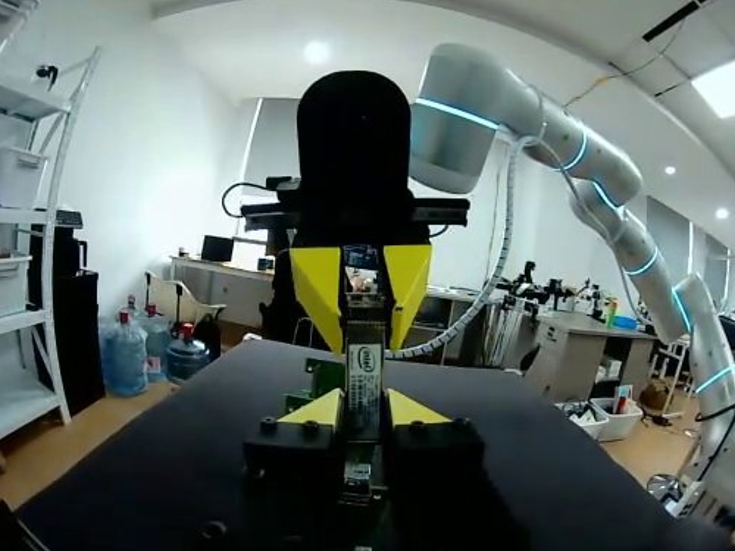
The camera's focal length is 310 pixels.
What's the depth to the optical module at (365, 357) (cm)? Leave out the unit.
10.7
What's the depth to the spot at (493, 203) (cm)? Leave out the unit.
302.0
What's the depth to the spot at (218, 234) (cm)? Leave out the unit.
314.0
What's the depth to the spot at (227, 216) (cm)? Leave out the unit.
313.3
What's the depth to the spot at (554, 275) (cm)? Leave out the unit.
288.1
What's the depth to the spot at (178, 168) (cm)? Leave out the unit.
231.6
